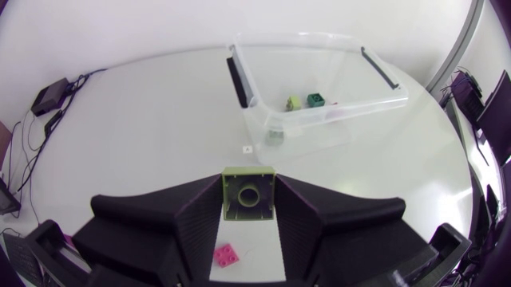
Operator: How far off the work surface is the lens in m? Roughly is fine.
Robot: ~0.31 metres
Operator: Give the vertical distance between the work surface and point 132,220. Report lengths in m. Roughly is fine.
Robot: ~0.26 metres
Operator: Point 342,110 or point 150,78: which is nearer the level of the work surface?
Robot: point 150,78
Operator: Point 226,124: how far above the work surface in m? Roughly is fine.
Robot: ~0.00 metres
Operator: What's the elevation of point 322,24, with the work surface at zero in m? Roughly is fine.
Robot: ~0.09 metres
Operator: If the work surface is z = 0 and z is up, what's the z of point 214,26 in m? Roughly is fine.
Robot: ~0.07 metres
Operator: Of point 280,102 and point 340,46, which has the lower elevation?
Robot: point 280,102
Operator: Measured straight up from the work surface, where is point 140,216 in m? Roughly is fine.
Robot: ~0.26 metres
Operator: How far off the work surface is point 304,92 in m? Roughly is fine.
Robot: ~0.03 metres
